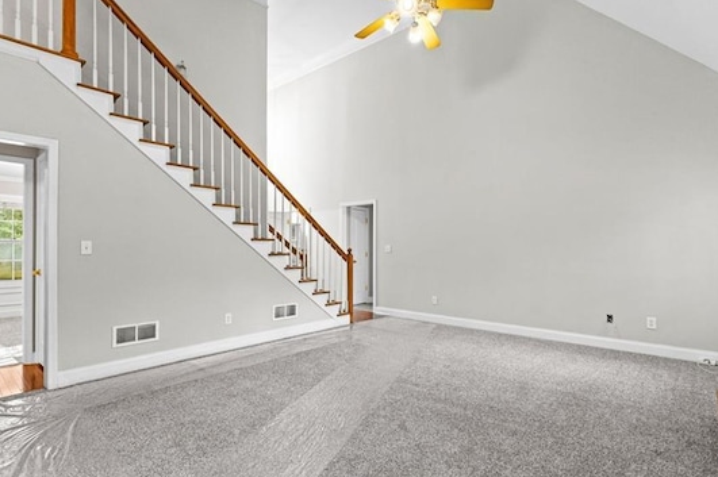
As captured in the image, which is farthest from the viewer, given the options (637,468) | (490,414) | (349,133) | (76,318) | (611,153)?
(349,133)

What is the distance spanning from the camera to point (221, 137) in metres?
5.16

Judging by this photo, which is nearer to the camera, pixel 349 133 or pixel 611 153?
pixel 611 153

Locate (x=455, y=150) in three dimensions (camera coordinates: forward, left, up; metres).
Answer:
(5.77, -1.39, 1.27)

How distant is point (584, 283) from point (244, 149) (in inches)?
170

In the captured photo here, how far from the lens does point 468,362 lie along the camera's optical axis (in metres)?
3.97

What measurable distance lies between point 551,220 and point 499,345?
165 cm

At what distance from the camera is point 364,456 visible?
220 centimetres

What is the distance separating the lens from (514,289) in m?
5.17

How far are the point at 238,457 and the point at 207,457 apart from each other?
0.17 metres

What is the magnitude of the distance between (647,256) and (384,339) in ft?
10.0

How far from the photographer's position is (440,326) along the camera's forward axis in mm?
5706

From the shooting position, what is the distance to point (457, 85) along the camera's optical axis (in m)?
5.74

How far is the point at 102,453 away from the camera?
2263mm

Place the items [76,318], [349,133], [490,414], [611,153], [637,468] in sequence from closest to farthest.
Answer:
[637,468] → [490,414] → [76,318] → [611,153] → [349,133]

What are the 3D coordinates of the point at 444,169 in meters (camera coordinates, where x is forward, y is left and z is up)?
(5.89, -1.26, 1.01)

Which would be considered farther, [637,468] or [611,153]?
[611,153]

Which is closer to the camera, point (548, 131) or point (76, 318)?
point (76, 318)

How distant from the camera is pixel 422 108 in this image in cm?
614

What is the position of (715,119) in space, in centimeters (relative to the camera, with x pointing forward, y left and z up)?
(387, -351, 117)

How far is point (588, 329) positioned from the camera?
459 centimetres

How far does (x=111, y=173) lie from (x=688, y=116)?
18.4 feet

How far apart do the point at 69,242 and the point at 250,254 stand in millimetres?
1721
